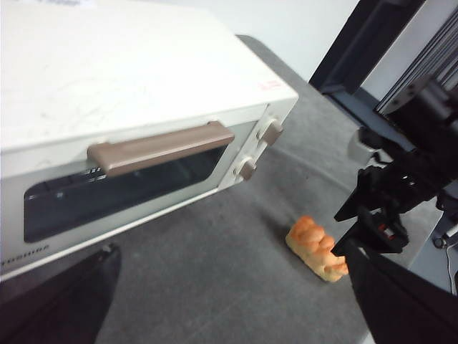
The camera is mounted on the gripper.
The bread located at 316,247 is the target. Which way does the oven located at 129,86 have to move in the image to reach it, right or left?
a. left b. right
b.
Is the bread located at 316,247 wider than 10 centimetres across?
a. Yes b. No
b.
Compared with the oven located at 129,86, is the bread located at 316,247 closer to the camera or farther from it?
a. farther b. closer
a.
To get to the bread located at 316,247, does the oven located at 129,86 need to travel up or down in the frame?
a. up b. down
b.
